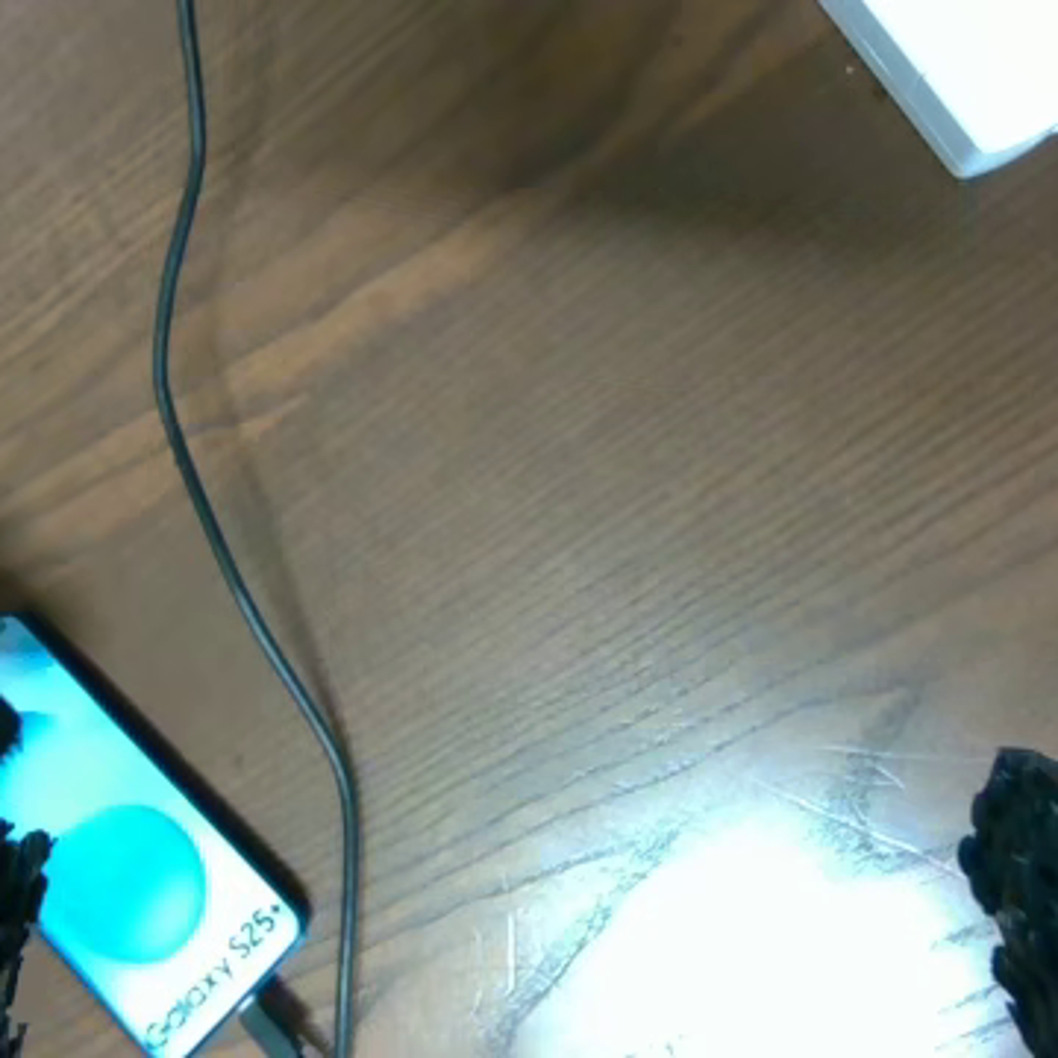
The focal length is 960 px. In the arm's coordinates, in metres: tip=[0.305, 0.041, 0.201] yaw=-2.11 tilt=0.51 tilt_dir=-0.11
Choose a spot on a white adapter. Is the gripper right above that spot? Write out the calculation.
White adapter: at (994, 69)
Going straight down, the gripper lands at: (614, 657)
Offset right in the image ~ 0.101 m
Offset up in the image ~ 0.160 m
Image right, in the arm's axes = (cos(yaw), sin(yaw)) = (cos(-2.11), sin(-2.11)) = (-0.513, -0.858)
Image up, in the arm's axes = (-sin(yaw), cos(yaw)) = (0.858, -0.513)
Move = offset right * image right + offset up * image up = 0.101 * (-0.513, -0.858) + 0.160 * (0.858, -0.513) = (0.085, -0.169) m
Goal = tip + move = (0.305, 0.041) + (0.085, -0.169) = (0.390, -0.128) m
Distance to move = sqrt(0.085**2 + (-0.169)**2) = 0.189 m
Lined up (within 0.02 m)? 0.189 >= 0.02, so no
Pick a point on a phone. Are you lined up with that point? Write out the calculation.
Phone: at (171, 915)
Going straight down, the gripper lands at: (614, 657)
Offset right in the image ~ -0.149 m
Offset up in the image ~ -0.093 m
Image right, in the arm's axes = (cos(yaw), sin(yaw)) = (cos(-2.11), sin(-2.11)) = (-0.513, -0.858)
Image up, in the arm's axes = (-sin(yaw), cos(yaw)) = (0.858, -0.513)
Move = offset right * image right + offset up * image up = -0.149 * (-0.513, -0.858) + (-0.093) * (0.858, -0.513) = (-0.003, 0.176) m
Goal = tip + move = (0.305, 0.041) + (-0.003, 0.176) = (0.302, 0.217) m
Distance to move = sqrt((-0.003)**2 + 0.176**2) = 0.176 m
Lined up (within 0.02 m)? 0.176 >= 0.02, so no
